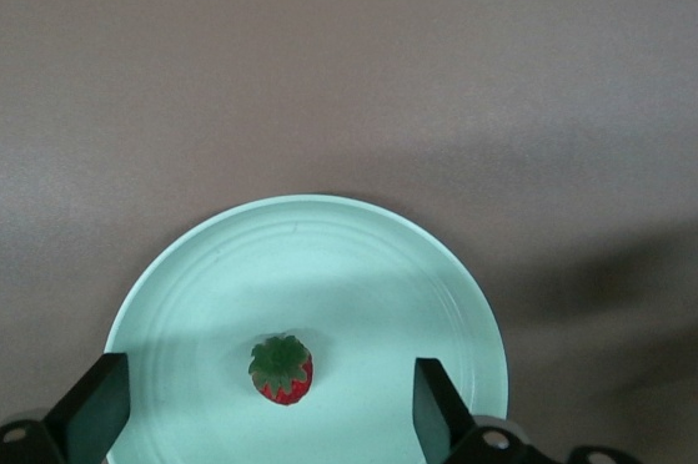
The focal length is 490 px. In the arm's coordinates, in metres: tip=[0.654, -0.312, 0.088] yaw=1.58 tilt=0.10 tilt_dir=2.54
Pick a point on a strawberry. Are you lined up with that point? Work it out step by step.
Strawberry: pixel (280, 369)
Spot straight below the gripper: (273, 319)
Offset right in the picture ≈ 0.003 m
Offset up in the picture ≈ -0.018 m
Picture right, in the arm's axes = (cos(yaw), sin(yaw)) = (cos(1.58), sin(1.58)) = (-0.009, 1.000)
Picture up, in the arm's axes = (-sin(yaw), cos(yaw)) = (-1.000, -0.009)
Move = offset right · picture right + offset up · picture up = 0.003 · (-0.009, 1.000) + (-0.018) · (-1.000, -0.009) = (0.018, 0.003) m
Target = tip + move = (0.654, -0.312) + (0.018, 0.003) = (0.672, -0.309) m
Distance to move = √(0.018² + 0.003²) = 0.018 m
Lined up (within 0.02 m)? 0.018 < 0.02, so yes
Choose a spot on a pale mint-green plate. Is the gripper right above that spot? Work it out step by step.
Pale mint-green plate: pixel (332, 271)
Spot straight below the gripper: (273, 319)
Offset right in the picture ≈ 0.031 m
Offset up in the picture ≈ 0.025 m
Picture right, in the arm's axes = (cos(yaw), sin(yaw)) = (cos(1.58), sin(1.58)) = (-0.009, 1.000)
Picture up, in the arm's axes = (-sin(yaw), cos(yaw)) = (-1.000, -0.009)
Move = offset right · picture right + offset up · picture up = 0.031 · (-0.009, 1.000) + 0.025 · (-1.000, -0.009) = (-0.025, 0.031) m
Target = tip + move = (0.654, -0.312) + (-0.025, 0.031) = (0.629, -0.281) m
Distance to move = √((-0.025)² + 0.031²) = 0.040 m
Lined up (within 0.02 m)? 0.040 ≥ 0.02, so no
